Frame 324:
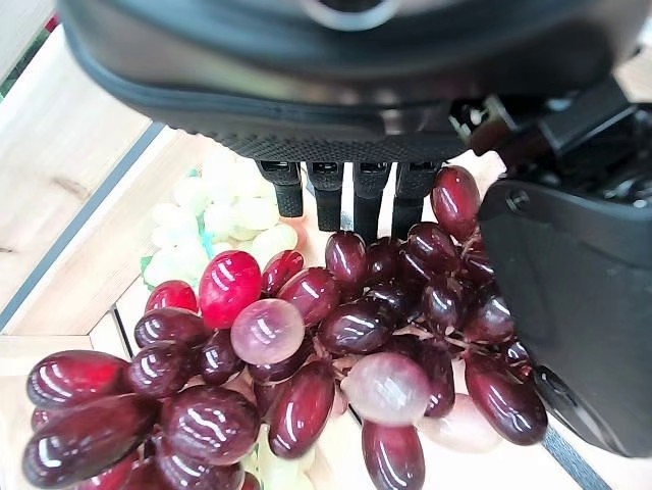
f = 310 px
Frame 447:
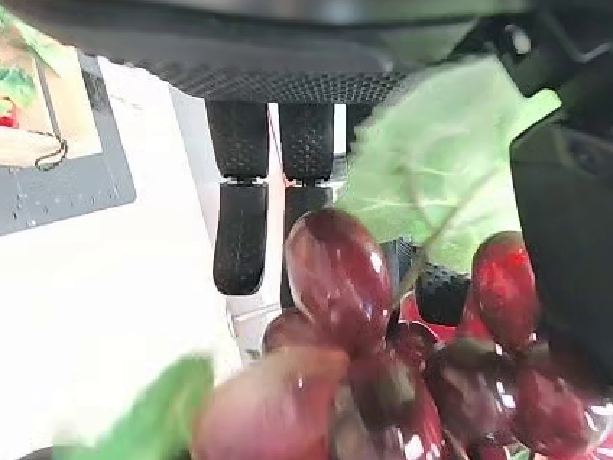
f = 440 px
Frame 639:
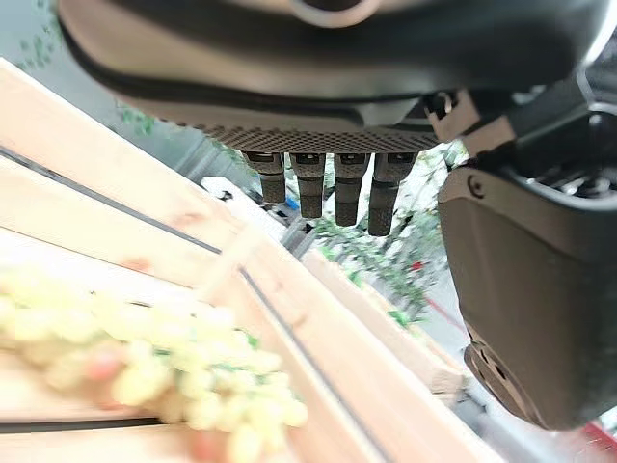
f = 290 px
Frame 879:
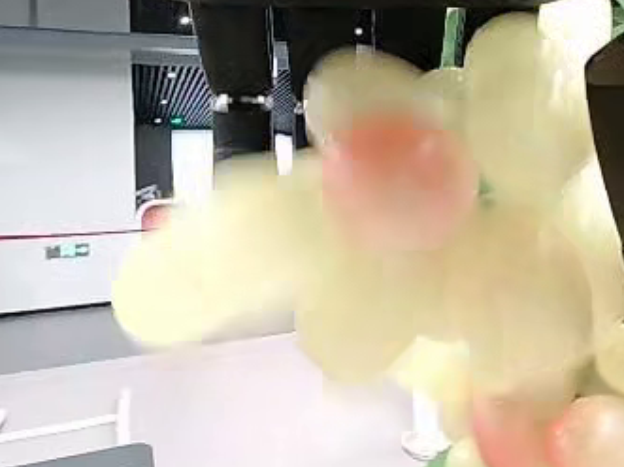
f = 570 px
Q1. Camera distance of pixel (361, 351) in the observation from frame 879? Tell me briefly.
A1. Looks like 0.093 m.

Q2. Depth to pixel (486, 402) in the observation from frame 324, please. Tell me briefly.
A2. Around 0.087 m.

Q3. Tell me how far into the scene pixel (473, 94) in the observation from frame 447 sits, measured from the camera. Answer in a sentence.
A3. I'd estimate 0.099 m.

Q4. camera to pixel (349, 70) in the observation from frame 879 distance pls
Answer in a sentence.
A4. The depth is 0.094 m.

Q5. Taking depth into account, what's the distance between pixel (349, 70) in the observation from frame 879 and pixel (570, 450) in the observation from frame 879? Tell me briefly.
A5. 0.081 m or so.

